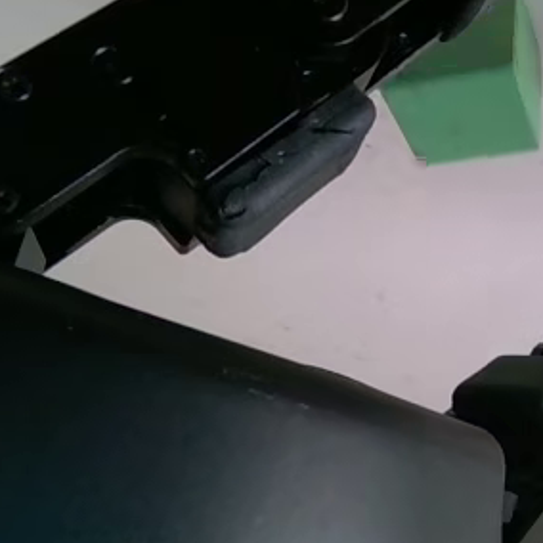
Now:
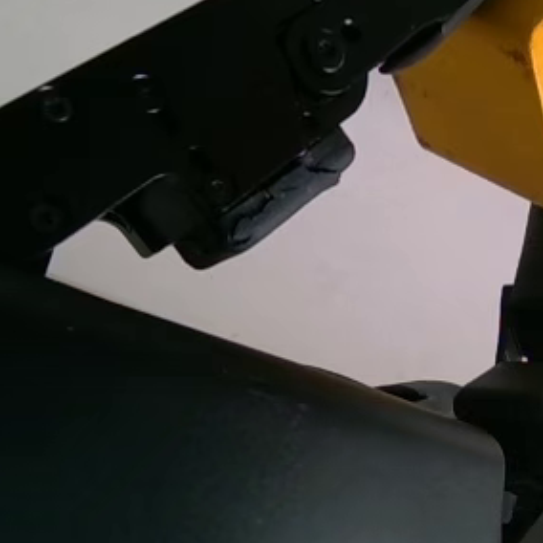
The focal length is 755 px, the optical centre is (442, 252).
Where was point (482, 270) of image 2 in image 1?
out of view
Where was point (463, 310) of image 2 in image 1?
out of view
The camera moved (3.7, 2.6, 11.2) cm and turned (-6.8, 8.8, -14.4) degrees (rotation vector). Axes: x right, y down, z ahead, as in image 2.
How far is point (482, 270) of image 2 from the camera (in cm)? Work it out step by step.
Same point in image 1: out of view, so can't triangulate
Depth ≈ 42.5 cm
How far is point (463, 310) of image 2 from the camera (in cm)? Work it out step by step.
Same point in image 1: out of view, so can't triangulate
Depth ≈ 47.7 cm
